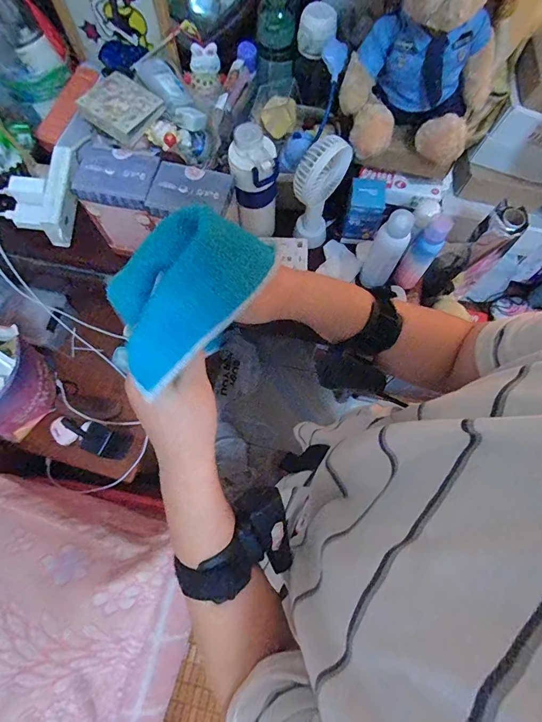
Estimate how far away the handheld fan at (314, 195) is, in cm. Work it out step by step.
Endpoints: (333, 134), (299, 238)
True span: about 17.8 cm
Span in pixels = sqrt((333 - 299)^2 + (238 - 134)^2) = 109 px
Focal length: about 390 px
Depth = focal length * true span / span in pixels = 390 * 17.8 / 109 = 63.7 cm
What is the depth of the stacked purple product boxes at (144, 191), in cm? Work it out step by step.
Endpoints: (72, 175), (236, 214)
True span: about 26.6 cm
Span in pixels = sqrt((236 - 72)^2 + (214 - 175)^2) = 169 px
Depth = focal length * true span / span in pixels = 390 * 26.6 / 169 = 61.4 cm
